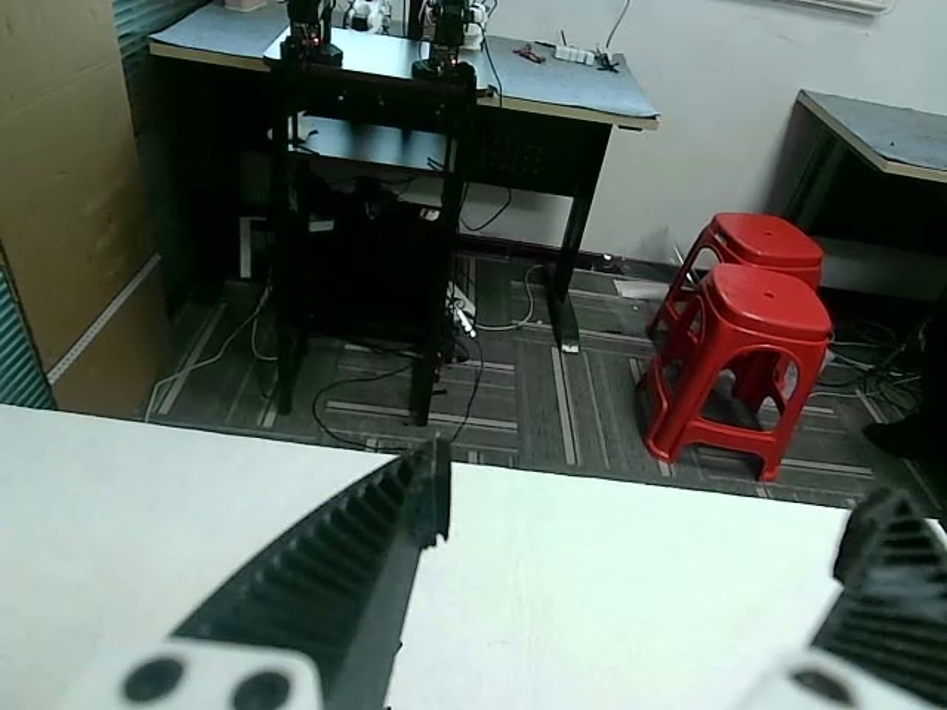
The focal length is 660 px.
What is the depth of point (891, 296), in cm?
240.7
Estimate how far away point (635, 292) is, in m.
2.357
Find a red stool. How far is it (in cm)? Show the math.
Location: (750, 318)
Opposite edges: (703, 443), (774, 273)
Span in pixels = √((774 - 703)² + (443 - 273)²) = 184 px
Physical span ≈ 46.7 cm
Distance from the camera = focal length × physical span / span in pixels = 660 × 46.7 / 184 = 167.5 cm
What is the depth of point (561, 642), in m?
0.473
